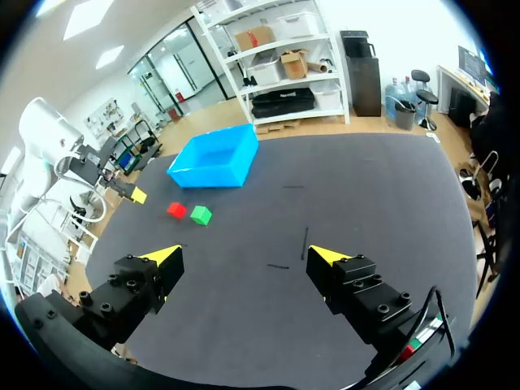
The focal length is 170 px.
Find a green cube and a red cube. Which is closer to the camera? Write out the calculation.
Green cube: pixel (200, 214), depth: about 35.6 cm
Red cube: pixel (177, 210), depth: about 40.1 cm
Depths: 35.6 < 40.1
Answer: green cube
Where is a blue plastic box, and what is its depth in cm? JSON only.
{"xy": [215, 158], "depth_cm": 52.8}
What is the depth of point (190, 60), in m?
2.853
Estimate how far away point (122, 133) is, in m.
3.235
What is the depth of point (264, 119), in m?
1.851
